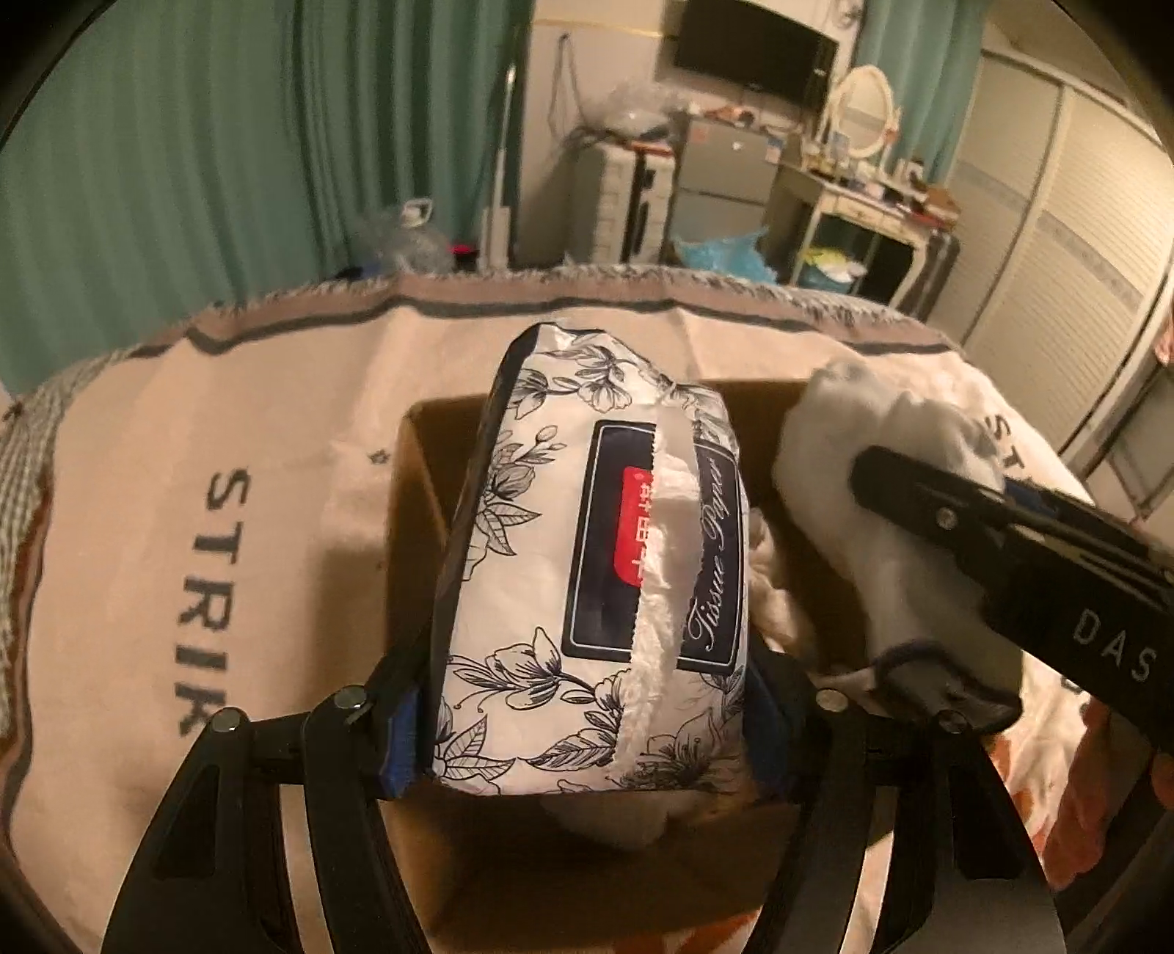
<question>To get the cardboard box near (495,875) onto the tissue pack, is the required image direction down or up?</question>
<answer>up</answer>
<question>Is the cardboard box near (495,875) a place that the tissue pack reaches by moving closer to the camera or farther from the camera?</question>
<answer>farther</answer>
<question>Would you say the tissue pack is wider than 2.8 cm?</question>
<answer>yes</answer>
